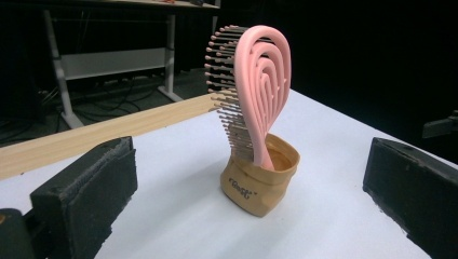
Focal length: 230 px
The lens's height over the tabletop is 23 cm.
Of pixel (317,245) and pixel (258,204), pixel (258,204) is higher.
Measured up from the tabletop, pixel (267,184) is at 6 cm.
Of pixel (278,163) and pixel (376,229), pixel (278,163) is higher.
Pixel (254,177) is 6 cm above the tabletop.
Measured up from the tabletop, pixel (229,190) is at 2 cm.
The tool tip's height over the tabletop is 17 cm.
